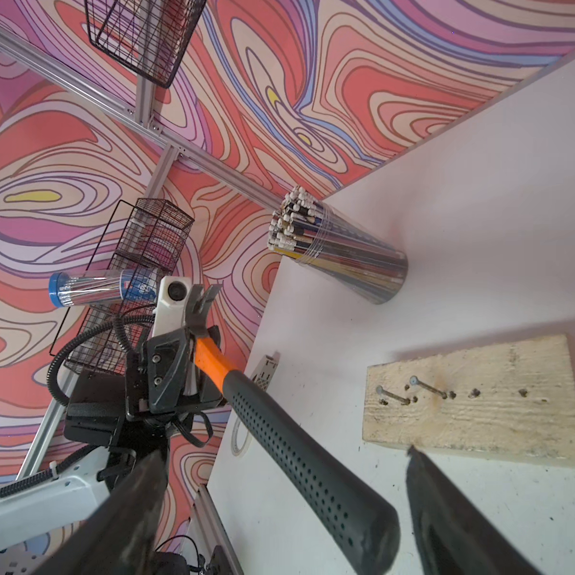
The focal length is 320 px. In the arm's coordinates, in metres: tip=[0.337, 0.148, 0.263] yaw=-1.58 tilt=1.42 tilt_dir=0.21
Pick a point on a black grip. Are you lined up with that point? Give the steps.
Black grip: at (356, 513)
Where the gripper would land if lowered straight down: (394, 503)
Offset right in the picture ≈ -0.012 m
Offset up in the picture ≈ -0.001 m
Picture right, in the arm's axes = (cos(yaw), sin(yaw)) = (cos(-1.58), sin(-1.58)) = (-0.009, -1.000)
Picture up, in the arm's axes = (-sin(yaw), cos(yaw)) = (1.000, -0.009)
Move = offset right · picture right + offset up · picture up = -0.012 · (-0.009, -1.000) + (-0.001) · (1.000, -0.009) = (-0.001, 0.012) m
Target = tip + move = (0.337, 0.148) + (-0.001, 0.012) = (0.336, 0.160) m
Length of the move = √((-0.001)² + 0.012²) = 0.012 m
Lined up (within 0.02 m)? 0.012 < 0.02, so yes
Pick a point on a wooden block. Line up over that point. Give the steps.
Wooden block: at (522, 410)
Where the gripper would land if lowered straight down: (394, 503)
Offset right in the picture ≈ -0.001 m
Offset up in the picture ≈ 0.088 m
Picture right, in the arm's axes = (cos(yaw), sin(yaw)) = (cos(-1.58), sin(-1.58)) = (-0.009, -1.000)
Picture up, in the arm's axes = (-sin(yaw), cos(yaw)) = (1.000, -0.009)
Move = offset right · picture right + offset up · picture up = -0.001 · (-0.009, -1.000) + 0.088 · (1.000, -0.009) = (0.088, 0.000) m
Target = tip + move = (0.337, 0.148) + (0.088, 0.000) = (0.425, 0.148) m
Length of the move = √(0.088² + 0.000²) = 0.088 m
Lined up to begin with (within 0.02 m)? 0.088 ≥ 0.02, so no
